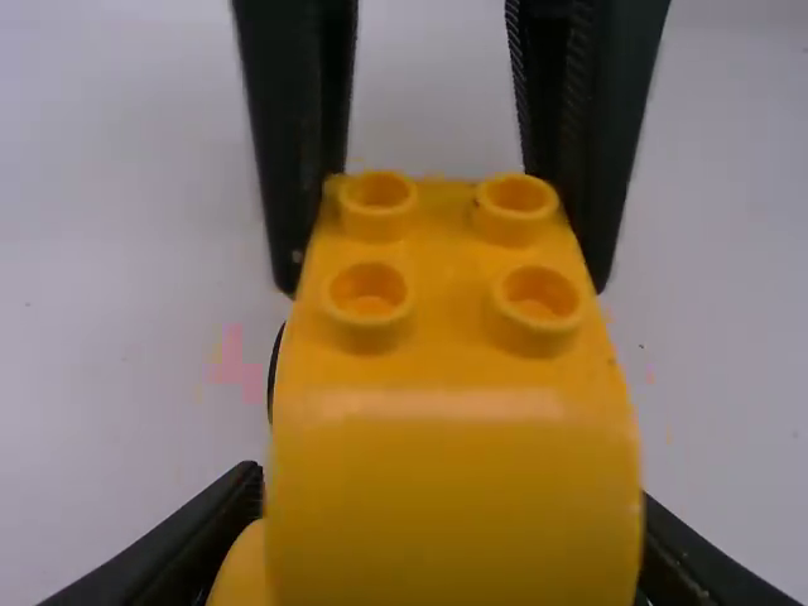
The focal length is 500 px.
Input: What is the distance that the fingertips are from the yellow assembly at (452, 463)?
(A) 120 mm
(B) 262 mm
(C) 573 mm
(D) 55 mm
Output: D
